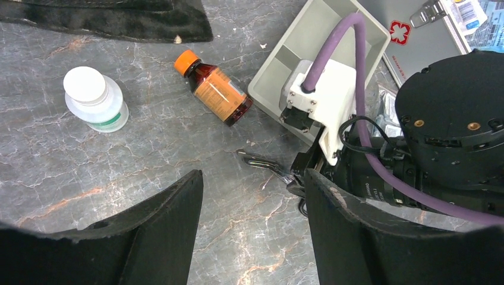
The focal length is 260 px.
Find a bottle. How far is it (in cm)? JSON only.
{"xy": [226, 100], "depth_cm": 29.6}
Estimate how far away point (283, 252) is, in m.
0.342
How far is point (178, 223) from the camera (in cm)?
10.1
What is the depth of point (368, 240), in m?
0.065
